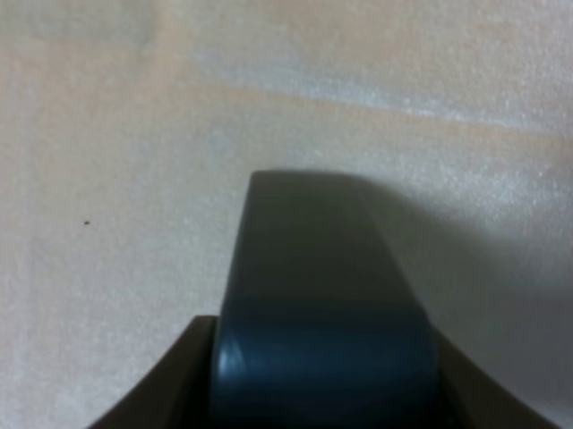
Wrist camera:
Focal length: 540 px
**Question:** depth from camera for the spot at pixel [152, 238]
Round it.
**Answer:** 18 cm.

**Question:** Assess if the dark bottle near [321, 305] is at a larger distance from the camera than the spot at pixel [162, 14].
**Answer:** No.

**Question:** In this picture, how far from the camera is the spot at pixel [455, 390]? Round it.
**Answer:** 8 cm.

**Question:** How far from the camera would you say the spot at pixel [58, 231] is? Round it.
**Answer:** 18 cm.

**Question:** In the actual world, the dark bottle near [321, 305] is how far from the spot at pixel [221, 71]? Round it.
**Answer:** 10 cm.

**Question:** At what distance from the camera does the spot at pixel [221, 71] appear? Round it.
**Answer:** 16 cm.

**Question:** Measure how far the spot at pixel [58, 231] and the spot at pixel [141, 156] are from each other. Round it.
**Answer:** 4 cm.

